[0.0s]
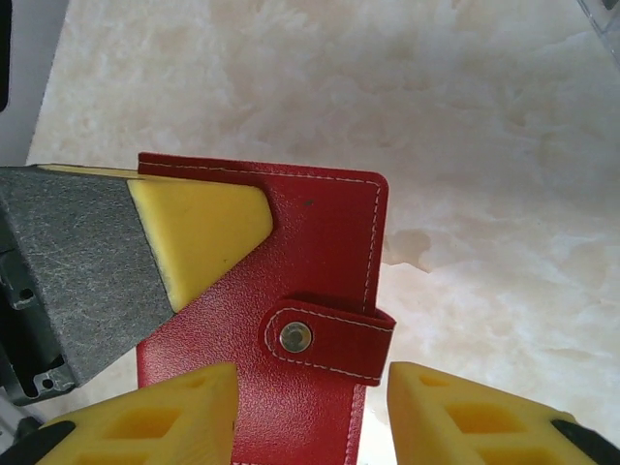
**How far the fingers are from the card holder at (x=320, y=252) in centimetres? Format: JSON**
{"answer_cm": 4.0}

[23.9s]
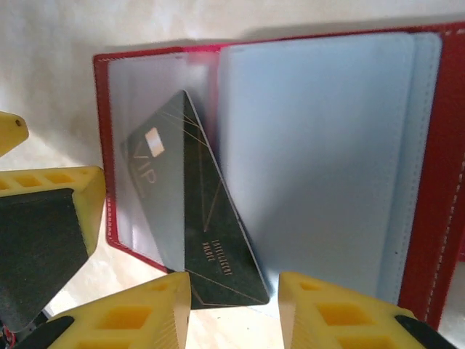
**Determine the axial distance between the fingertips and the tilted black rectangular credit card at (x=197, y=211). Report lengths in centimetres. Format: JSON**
{"answer_cm": 3.1}

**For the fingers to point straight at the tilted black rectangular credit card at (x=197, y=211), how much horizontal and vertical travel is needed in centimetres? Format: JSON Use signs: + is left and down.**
{"left_cm": 1.5, "down_cm": -0.9}

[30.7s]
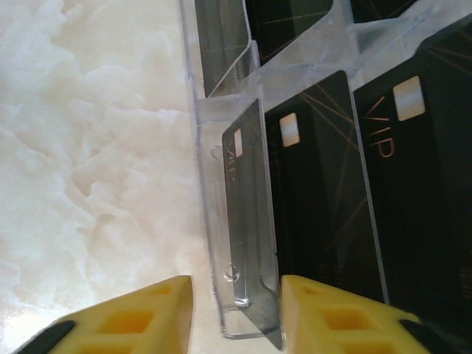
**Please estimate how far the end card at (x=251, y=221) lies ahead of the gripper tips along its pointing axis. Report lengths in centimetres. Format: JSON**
{"answer_cm": 2.1}

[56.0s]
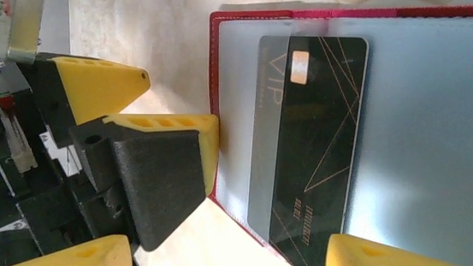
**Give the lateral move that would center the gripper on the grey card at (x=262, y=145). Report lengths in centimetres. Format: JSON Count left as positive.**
{"left_cm": -1.5}

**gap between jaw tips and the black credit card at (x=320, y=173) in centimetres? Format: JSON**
{"answer_cm": 4.5}

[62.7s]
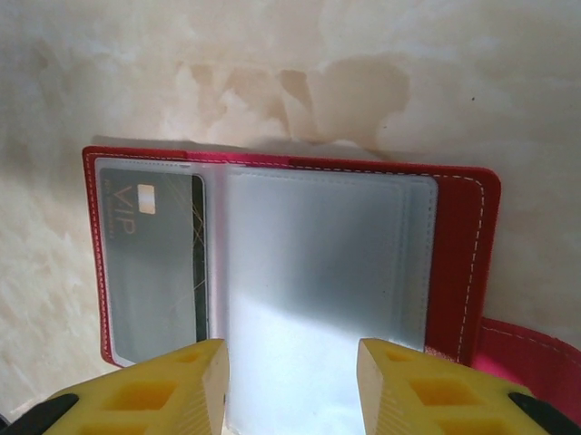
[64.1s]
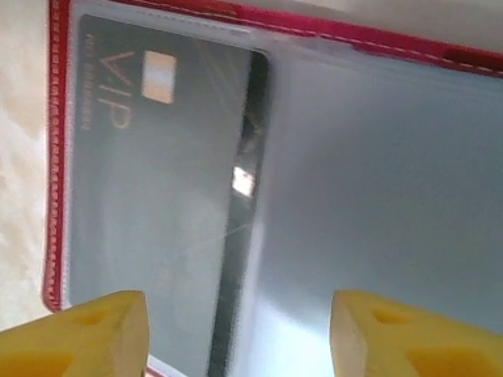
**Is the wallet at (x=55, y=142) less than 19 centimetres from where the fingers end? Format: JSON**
{"answer": true}

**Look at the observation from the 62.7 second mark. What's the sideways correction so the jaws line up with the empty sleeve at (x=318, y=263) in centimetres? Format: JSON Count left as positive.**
{"left_cm": -0.8}

